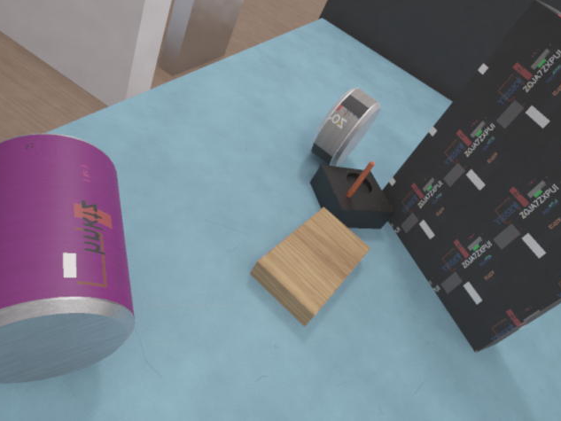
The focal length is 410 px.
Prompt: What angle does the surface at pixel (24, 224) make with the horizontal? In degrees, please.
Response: 18

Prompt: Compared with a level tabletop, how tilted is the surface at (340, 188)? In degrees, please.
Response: 0

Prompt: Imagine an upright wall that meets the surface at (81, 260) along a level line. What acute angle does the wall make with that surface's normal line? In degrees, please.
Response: 19

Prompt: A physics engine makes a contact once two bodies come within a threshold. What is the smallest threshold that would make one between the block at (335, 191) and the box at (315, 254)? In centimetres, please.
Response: 0.4

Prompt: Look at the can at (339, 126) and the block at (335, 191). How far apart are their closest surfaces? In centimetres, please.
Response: 0.9

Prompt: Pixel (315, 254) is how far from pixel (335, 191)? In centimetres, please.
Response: 7.9

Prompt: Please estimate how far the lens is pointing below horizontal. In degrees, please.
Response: 41

